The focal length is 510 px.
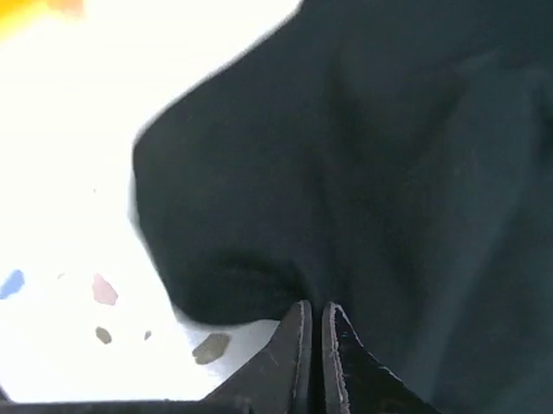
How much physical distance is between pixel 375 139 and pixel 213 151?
82mm

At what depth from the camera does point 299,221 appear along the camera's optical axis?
0.823ft

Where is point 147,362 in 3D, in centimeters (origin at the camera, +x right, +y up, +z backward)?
(-6.6, -8.0, -26.3)

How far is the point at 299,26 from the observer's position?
0.917 ft

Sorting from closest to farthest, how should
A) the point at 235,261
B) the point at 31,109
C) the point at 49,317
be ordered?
1. the point at 235,261
2. the point at 49,317
3. the point at 31,109

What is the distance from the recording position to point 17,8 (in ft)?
0.93

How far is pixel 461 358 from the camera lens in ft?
0.77

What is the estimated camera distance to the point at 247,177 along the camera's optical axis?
0.849ft

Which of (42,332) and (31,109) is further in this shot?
(31,109)

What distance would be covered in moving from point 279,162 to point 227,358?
10.5 centimetres

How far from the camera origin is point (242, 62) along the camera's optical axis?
0.28 metres

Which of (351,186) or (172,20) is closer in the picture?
(351,186)

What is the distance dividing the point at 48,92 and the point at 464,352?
0.837ft

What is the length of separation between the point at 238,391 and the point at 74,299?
209 millimetres

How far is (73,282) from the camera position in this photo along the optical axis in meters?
0.27

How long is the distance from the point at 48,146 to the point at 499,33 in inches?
9.63

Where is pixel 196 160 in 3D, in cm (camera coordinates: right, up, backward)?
(-3.9, 2.3, -26.3)

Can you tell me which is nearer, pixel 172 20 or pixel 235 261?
pixel 235 261

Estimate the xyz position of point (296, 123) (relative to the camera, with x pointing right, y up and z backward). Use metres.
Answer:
(0.011, 0.042, -0.266)

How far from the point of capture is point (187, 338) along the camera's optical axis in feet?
0.87

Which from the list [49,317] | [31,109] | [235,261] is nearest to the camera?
[235,261]

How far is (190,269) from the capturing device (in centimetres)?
25.0

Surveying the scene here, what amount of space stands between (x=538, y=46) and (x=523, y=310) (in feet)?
0.46
